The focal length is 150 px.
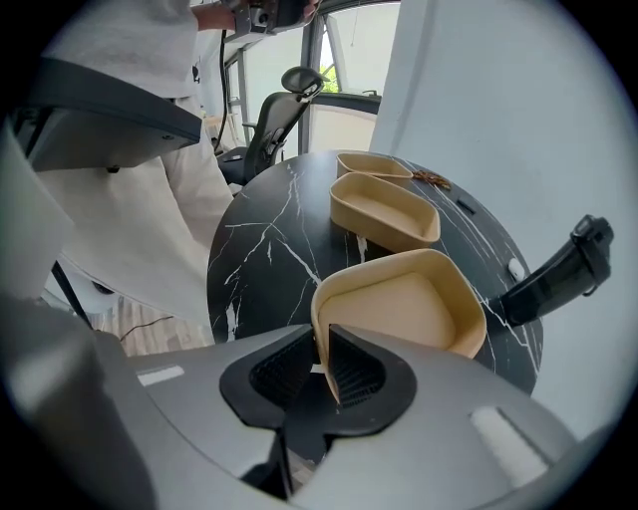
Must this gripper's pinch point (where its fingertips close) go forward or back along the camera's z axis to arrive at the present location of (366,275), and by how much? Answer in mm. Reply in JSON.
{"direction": "forward", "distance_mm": 45}

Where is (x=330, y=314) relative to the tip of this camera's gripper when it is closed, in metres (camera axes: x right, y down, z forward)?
(0.017, 0.010, 0.040)

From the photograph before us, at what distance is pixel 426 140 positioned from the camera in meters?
0.443

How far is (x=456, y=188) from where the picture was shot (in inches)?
16.45

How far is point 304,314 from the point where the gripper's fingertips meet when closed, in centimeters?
4.1

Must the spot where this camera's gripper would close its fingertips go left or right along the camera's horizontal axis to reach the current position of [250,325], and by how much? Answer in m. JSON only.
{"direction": "left", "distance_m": 0.062}

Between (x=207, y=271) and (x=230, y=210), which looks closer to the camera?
(x=207, y=271)

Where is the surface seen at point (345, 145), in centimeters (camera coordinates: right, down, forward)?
(19.7, -84.4, 104.9)

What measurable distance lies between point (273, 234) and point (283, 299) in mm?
95

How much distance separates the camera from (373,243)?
21.0cm

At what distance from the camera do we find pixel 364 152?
1.619 ft

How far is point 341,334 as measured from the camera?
0.089 meters

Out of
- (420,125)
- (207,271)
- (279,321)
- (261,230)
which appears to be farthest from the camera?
(420,125)

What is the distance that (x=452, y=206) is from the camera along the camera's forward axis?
0.319m

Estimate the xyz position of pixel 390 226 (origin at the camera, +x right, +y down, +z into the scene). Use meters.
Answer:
(0.088, -0.032, 0.180)

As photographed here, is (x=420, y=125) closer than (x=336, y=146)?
Yes

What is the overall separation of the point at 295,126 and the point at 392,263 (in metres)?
1.652

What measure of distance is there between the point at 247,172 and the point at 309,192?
2.804ft

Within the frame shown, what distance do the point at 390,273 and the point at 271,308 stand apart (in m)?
0.133

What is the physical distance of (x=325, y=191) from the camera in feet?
0.933

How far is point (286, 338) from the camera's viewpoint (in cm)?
8.2

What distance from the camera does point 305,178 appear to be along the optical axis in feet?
1.028

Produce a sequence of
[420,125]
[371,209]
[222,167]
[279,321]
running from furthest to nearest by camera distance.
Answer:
1. [222,167]
2. [420,125]
3. [371,209]
4. [279,321]

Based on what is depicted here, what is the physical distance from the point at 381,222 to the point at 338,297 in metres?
0.107

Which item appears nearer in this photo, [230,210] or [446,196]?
[230,210]

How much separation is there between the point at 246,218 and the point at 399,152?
0.677 m

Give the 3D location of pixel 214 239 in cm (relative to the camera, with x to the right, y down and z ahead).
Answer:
(-15.3, -1.8, 19.2)
